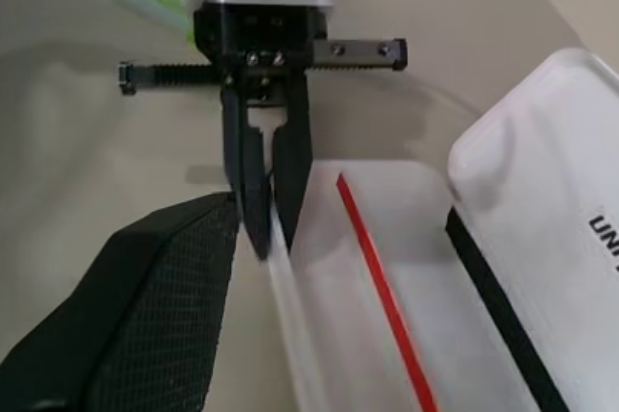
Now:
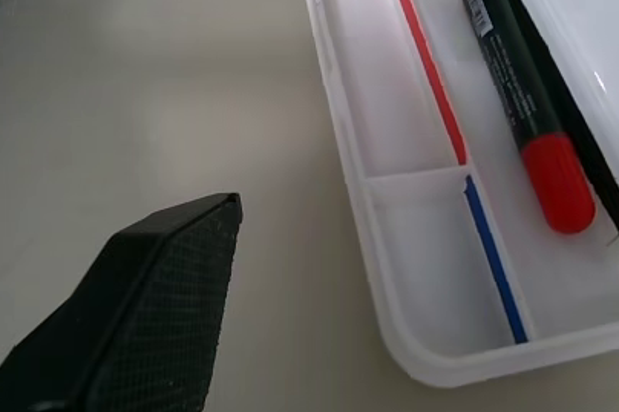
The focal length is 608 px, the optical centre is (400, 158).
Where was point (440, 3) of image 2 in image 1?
[399, 244]
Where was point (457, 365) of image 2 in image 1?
out of view
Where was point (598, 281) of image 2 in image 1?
out of view
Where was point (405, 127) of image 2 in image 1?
[372, 392]
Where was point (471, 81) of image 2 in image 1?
[434, 332]
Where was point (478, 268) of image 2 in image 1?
out of view
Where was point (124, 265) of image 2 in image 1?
on the gripper
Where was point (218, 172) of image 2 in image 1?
out of view
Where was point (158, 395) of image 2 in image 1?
on the gripper
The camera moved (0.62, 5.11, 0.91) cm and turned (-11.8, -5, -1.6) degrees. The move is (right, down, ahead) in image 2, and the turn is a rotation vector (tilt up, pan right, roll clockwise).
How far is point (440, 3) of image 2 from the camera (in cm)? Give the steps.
Same point in image 1: (399, 244)
Lens distortion: small
Without the rotation = (399, 244) rotated by (11.8, 5, 1.6) degrees = (452, 119)
Disparity in y = 119 - 3 = 116 px
Pixels from centre = 119 - 158 = -39 px
Depth = (focal length * move down - pixels from centre * move ahead) / disparity = (608 * 5.11 - (-39) * 0.91) / 116 = (3106.88 - (-35.49)) / 116 = 3142.37 / 116 = 27.1 cm
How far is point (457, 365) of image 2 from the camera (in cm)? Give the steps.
Same point in image 1: out of view, so can't triangulate
Depth by eye: about 16.5 cm
